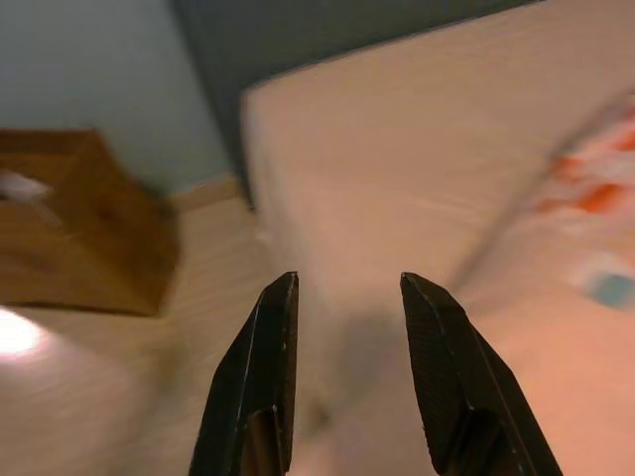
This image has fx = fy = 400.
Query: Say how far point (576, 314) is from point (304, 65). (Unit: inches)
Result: 29.6 inches
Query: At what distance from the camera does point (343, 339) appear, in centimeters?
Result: 40.1 centimeters
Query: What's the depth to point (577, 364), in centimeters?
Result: 20.4 centimeters
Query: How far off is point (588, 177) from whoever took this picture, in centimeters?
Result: 30.7 centimeters
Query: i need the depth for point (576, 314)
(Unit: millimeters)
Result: 219 millimeters
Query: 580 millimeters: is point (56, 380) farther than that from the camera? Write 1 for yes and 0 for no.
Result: 1
